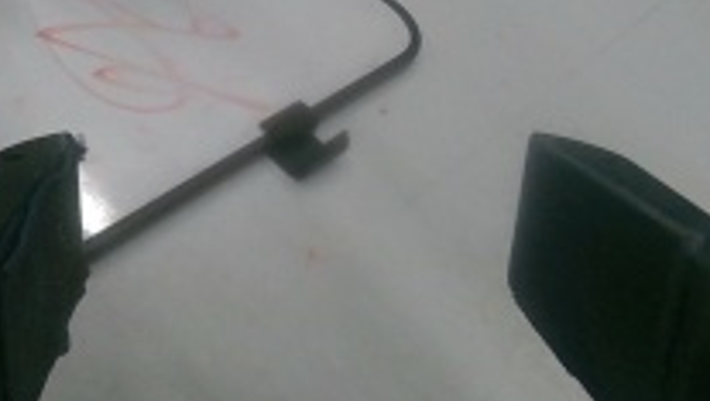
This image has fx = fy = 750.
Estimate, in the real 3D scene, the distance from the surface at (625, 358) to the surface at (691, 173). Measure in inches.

7.6 in

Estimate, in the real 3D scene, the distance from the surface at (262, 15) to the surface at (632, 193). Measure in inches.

6.3 in

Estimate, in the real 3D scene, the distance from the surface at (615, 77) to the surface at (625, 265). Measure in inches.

8.3 in

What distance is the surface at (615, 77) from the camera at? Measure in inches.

It's roughly 11.0 in from the lens.

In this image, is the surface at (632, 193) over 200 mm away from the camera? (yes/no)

No

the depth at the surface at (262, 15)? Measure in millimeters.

About 223 mm from the camera.

